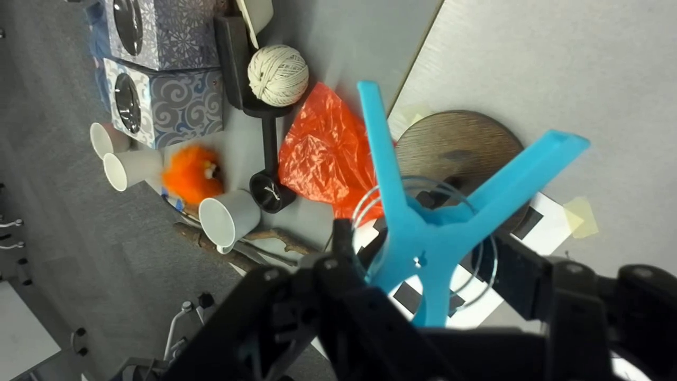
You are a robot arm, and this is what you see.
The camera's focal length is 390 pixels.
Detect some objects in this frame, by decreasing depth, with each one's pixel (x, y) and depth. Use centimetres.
1. white cup: [104, 138]; 86.4 cm
2. wooden stick: [195, 235]; 83.1 cm
3. white cup: [123, 170]; 78.5 cm
4. wooden stick: [246, 248]; 74.7 cm
5. orange fluffy toy: [190, 176]; 70.0 cm
6. white cup: [225, 218]; 66.8 cm
7. wooden stick: [292, 243]; 65.4 cm
8. patterned tissue box: [157, 109]; 57.1 cm
9. red plastic bag: [325, 155]; 54.8 cm
10. black plastic scoop: [232, 44]; 54.2 cm
11. patterned tissue box: [156, 35]; 50.7 cm
12. ball of white string: [278, 75]; 50.2 cm
13. round wooden board: [467, 147]; 44.7 cm

